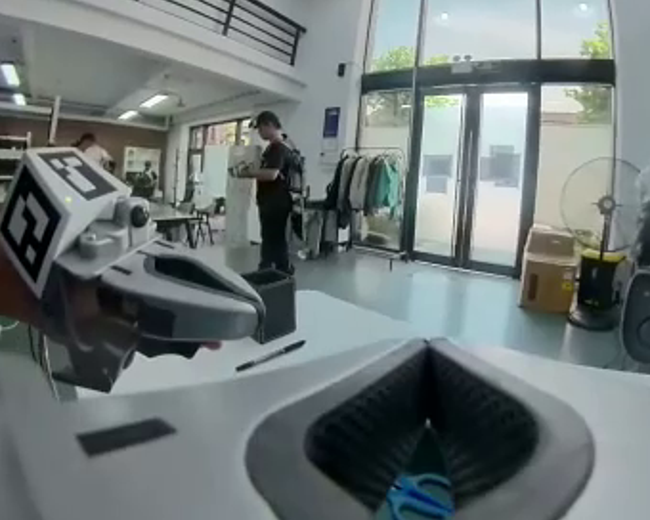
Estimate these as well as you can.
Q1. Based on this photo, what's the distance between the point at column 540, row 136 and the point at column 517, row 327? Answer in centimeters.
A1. It comes to 235.5 cm.

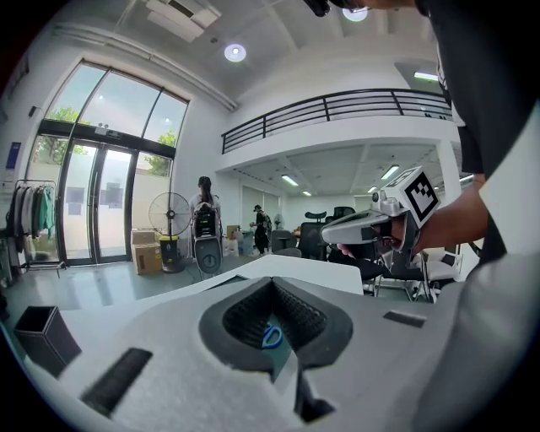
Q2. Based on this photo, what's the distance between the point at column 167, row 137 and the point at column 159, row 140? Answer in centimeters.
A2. It comes to 25.1 cm.

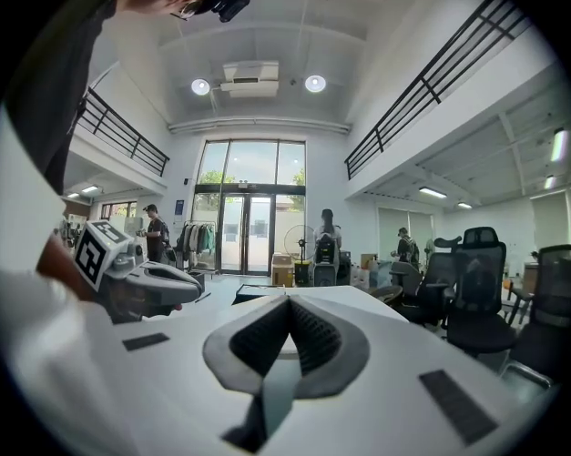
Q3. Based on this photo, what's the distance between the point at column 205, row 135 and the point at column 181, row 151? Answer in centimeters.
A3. It comes to 105.9 cm.

